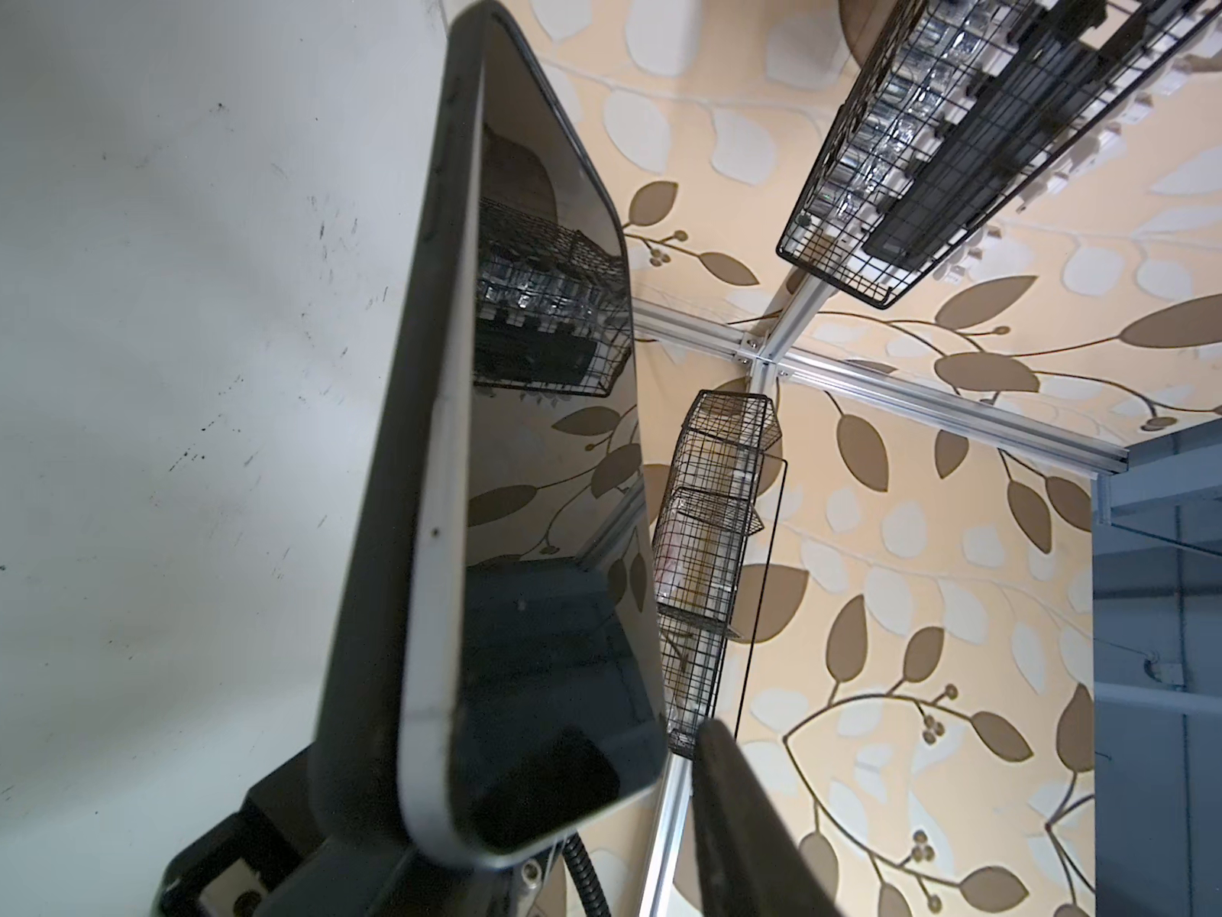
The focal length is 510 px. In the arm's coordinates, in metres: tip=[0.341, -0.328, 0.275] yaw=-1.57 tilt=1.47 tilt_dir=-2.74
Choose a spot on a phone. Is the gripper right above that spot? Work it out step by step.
Phone: at (529, 740)
Going straight down, the gripper lands at: (607, 754)
Offset right in the image ~ 0.012 m (as if seen from straight overhead; perspective puts the point's pixel left of the landing spot)
Offset up in the image ~ 0.022 m
Image right, in the arm's axes = (cos(yaw), sin(yaw)) = (cos(-1.57), sin(-1.57)) = (0.001, -1.000)
Image up, in the arm's axes = (-sin(yaw), cos(yaw)) = (1.000, 0.001)
Move = offset right * image right + offset up * image up = 0.012 * (0.001, -1.000) + 0.022 * (1.000, 0.001) = (0.022, -0.012) m
New position = tip + move = (0.341, -0.328) + (0.022, -0.012) = (0.363, -0.340) m
Length of the move = sqrt(0.022**2 + (-0.012)**2) = 0.025 m
Lined up (within 0.02 m)? 0.025 >= 0.02, so no
